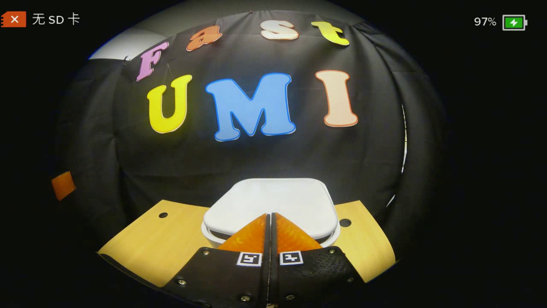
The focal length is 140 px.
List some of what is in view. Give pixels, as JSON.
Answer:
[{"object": "pale wooden worktop", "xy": [158, 244]}]

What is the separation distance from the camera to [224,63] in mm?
416

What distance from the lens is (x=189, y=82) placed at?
1.415ft

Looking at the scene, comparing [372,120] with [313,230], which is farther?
[372,120]

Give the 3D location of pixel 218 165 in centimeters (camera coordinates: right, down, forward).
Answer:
(-22.6, 4.2, 56.0)

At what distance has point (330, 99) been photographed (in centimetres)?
47.2

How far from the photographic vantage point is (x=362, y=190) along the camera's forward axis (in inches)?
22.64

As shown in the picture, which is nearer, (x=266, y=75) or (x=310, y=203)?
(x=310, y=203)

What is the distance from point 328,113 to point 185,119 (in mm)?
604

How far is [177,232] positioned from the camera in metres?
0.37

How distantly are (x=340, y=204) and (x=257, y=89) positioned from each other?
0.69m

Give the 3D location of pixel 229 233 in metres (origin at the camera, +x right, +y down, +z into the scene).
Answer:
(-0.051, 0.105, 0.137)

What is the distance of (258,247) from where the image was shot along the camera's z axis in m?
0.08

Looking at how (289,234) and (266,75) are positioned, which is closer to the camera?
(289,234)

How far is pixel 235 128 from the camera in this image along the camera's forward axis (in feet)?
1.69

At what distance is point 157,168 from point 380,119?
116.0 cm

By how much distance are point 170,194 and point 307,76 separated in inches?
37.63

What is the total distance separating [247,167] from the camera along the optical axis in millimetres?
564
